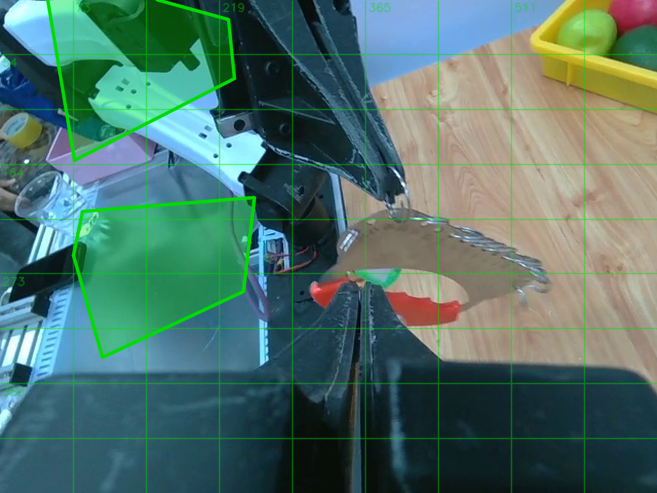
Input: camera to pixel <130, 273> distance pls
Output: About 0.704 meters.
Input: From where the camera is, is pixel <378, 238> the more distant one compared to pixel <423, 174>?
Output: No.
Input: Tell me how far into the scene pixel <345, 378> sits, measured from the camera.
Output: About 0.076 meters.
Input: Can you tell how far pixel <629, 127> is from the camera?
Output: About 0.498 meters.
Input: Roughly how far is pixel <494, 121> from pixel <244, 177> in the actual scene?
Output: About 0.344 meters.
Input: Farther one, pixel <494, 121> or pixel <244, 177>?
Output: Pixel <494, 121>.
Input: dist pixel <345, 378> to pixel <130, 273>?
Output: About 0.700 meters.
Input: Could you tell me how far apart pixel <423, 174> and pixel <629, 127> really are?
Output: About 0.252 meters.
